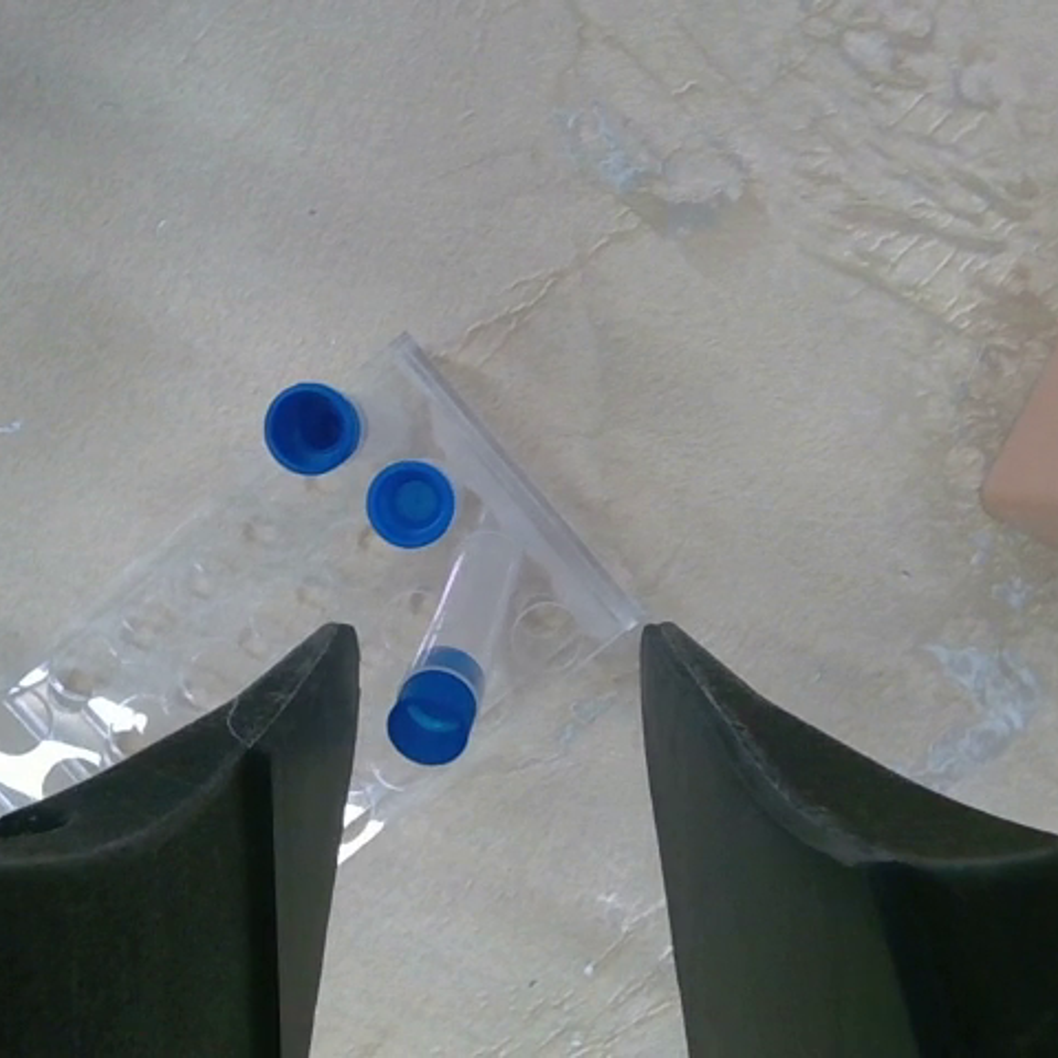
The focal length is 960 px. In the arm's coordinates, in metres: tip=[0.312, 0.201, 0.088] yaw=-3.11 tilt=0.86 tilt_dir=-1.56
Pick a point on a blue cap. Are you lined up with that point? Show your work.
Blue cap: at (314, 419)
Spot straight below the gripper: (495, 595)
Gap right in the image ≈ -0.027 m
Gap up in the image ≈ 0.034 m
Image right, in the arm's axes = (cos(yaw), sin(yaw)) = (cos(-3.11), sin(-3.11)) = (-1.000, -0.032)
Image up, in the arm's axes = (-sin(yaw), cos(yaw)) = (0.032, -1.000)
Move = gap right * image right + gap up * image up = -0.027 * (-1.000, -0.032) + 0.034 * (0.032, -1.000) = (0.028, -0.033) m
Target = tip + move = (0.312, 0.201) + (0.028, -0.033) = (0.340, 0.168) m
Distance to move = sqrt(0.028^2 + (-0.033)^2) = 0.043 m
Lined up (within 0.02 m)? 0.043 >= 0.02, so no
